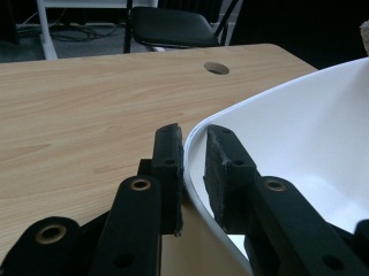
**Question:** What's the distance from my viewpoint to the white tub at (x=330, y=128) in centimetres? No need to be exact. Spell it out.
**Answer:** twenty-six centimetres

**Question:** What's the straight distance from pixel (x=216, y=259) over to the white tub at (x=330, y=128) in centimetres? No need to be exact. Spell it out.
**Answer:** twenty-three centimetres

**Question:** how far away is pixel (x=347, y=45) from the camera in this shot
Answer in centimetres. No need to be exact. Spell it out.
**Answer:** one hundred three centimetres

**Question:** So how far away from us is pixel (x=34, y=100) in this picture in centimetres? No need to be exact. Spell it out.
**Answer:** thirty-one centimetres

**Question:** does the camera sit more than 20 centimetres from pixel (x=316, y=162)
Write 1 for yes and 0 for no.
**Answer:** 1

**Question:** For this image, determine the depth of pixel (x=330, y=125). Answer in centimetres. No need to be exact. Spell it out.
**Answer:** twenty-five centimetres

